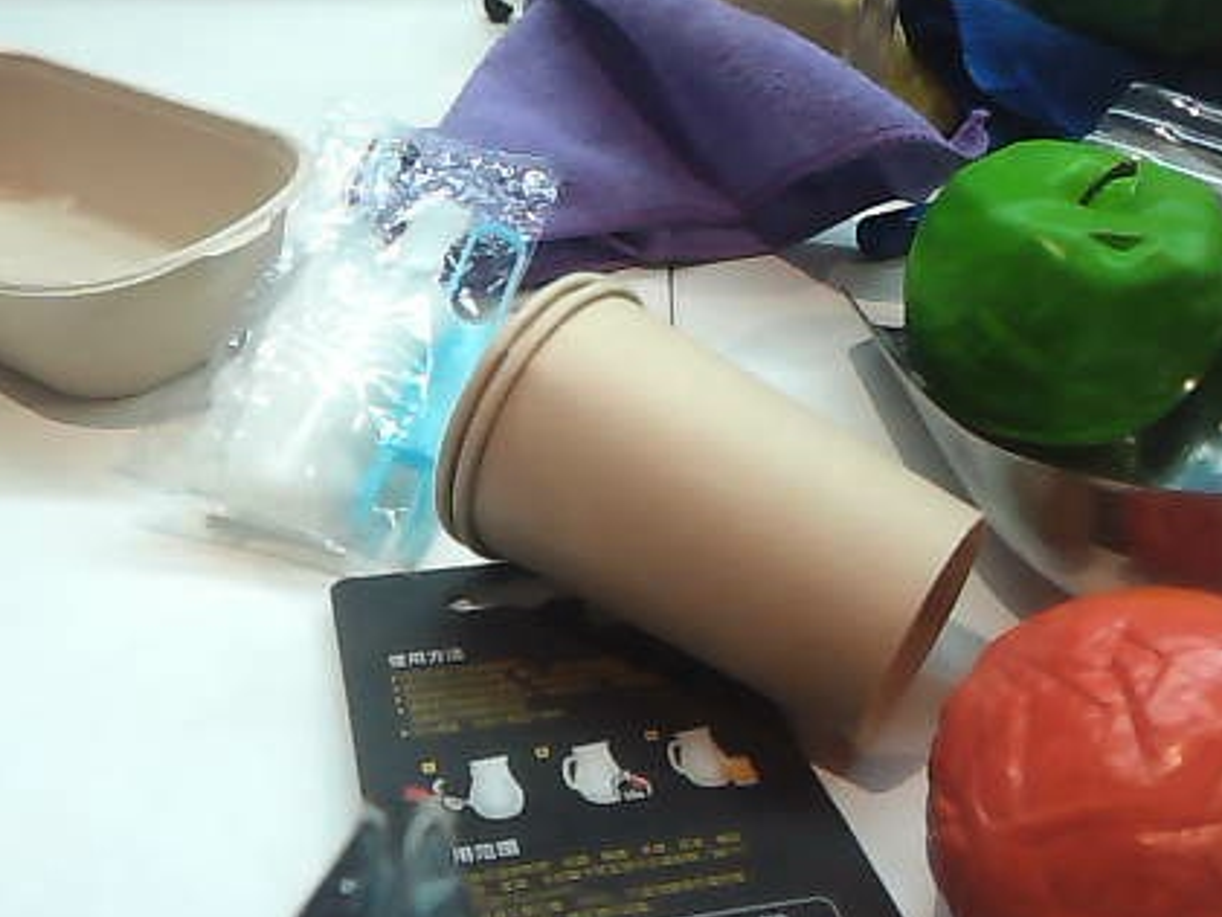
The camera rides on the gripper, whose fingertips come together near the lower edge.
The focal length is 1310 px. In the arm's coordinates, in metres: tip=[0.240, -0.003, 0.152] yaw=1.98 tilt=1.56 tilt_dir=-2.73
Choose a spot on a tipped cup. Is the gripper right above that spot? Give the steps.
Tipped cup: pixel (730, 506)
Going straight down, the gripper lands: below the picture
Gap right in the picture: about 0.048 m
Gap up in the picture: about 0.147 m
Picture right, in the arm's axes = (cos(yaw), sin(yaw)) = (cos(1.98), sin(1.98)) = (-0.398, 0.917)
Picture up, in the arm's axes = (-sin(yaw), cos(yaw)) = (-0.917, -0.398)
Move = gap right * picture right + gap up * picture up = 0.048 * (-0.398, 0.917) + 0.147 * (-0.917, -0.398) = (-0.154, -0.014) m
Target = tip + move = (0.240, -0.003) + (-0.154, -0.014) = (0.086, -0.017) m
Length of the move = sqrt((-0.154)^2 + (-0.014)^2) = 0.155 m
Lined up (within 0.02 m)? 0.155 >= 0.02, so no
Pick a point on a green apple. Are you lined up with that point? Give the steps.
Green apple: pixel (1063, 282)
Going straight down, the gripper lands: below the picture
Gap right in the picture: about 0.136 m
Gap up in the picture: about 0.224 m
Picture right, in the arm's axes = (cos(yaw), sin(yaw)) = (cos(1.98), sin(1.98)) = (-0.398, 0.917)
Picture up, in the arm's axes = (-sin(yaw), cos(yaw)) = (-0.917, -0.398)
Move = gap right * picture right + gap up * picture up = 0.136 * (-0.398, 0.917) + 0.224 * (-0.917, -0.398) = (-0.260, 0.036) m
Target = tip + move = (0.240, -0.003) + (-0.260, 0.036) = (-0.020, 0.033) m
Length of the move = sqrt((-0.260)^2 + 0.036^2) = 0.262 m
Lined up (within 0.02 m)? 0.262 >= 0.02, so no
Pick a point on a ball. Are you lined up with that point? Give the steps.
Ball: pixel (1188, 811)
Going straight down, the gripper lands: below the picture
Gap right in the picture: about 0.102 m
Gap up in the picture: about 0.066 m
Picture right, in the arm's axes = (cos(yaw), sin(yaw)) = (cos(1.98), sin(1.98)) = (-0.398, 0.917)
Picture up, in the arm's axes = (-sin(yaw), cos(yaw)) = (-0.917, -0.398)
Move = gap right * picture right + gap up * picture up = 0.102 * (-0.398, 0.917) + 0.066 * (-0.917, -0.398) = (-0.101, 0.067) m
Target = tip + move = (0.240, -0.003) + (-0.101, 0.067) = (0.139, 0.064) m
Length of the move = sqrt((-0.101)^2 + 0.067^2) = 0.121 m
Lined up (within 0.02 m)? 0.121 >= 0.02, so no
